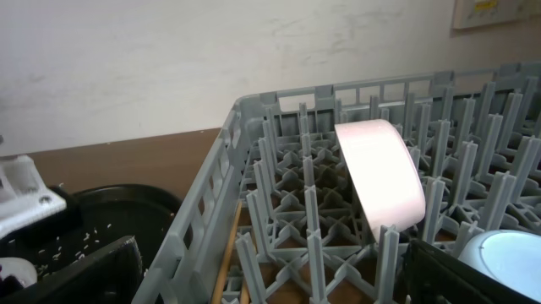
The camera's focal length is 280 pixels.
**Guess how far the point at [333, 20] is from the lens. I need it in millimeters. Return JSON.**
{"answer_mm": 542}

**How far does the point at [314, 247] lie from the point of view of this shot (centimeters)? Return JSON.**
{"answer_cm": 20.1}

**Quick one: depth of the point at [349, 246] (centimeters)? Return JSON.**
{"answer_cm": 27.7}

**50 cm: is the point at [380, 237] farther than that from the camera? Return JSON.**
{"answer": false}

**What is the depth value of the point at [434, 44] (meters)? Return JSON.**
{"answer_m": 0.553}

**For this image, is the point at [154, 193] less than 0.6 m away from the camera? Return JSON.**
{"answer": true}

